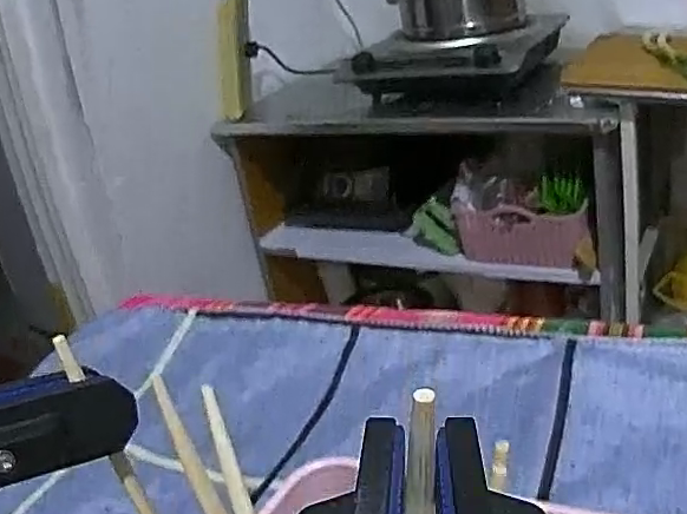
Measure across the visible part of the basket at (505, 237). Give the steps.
Actual size ≈ 22.0 cm
Edges: (457, 235), (585, 237)
Size in the image = √((585 - 457)² + (237 - 235)²) = 128 px
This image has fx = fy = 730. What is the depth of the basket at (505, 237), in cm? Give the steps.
Distance from the camera = focal length · actual size / size in the image = 730 · 22.0 / 128 = 125.5 cm
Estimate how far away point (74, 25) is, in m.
1.029
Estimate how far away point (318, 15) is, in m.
1.547
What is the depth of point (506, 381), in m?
0.467
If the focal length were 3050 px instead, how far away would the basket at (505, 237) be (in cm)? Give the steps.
Distance from the camera = focal length · actual size / size in the image = 3050 · 22.0 / 128 = 524.2 cm
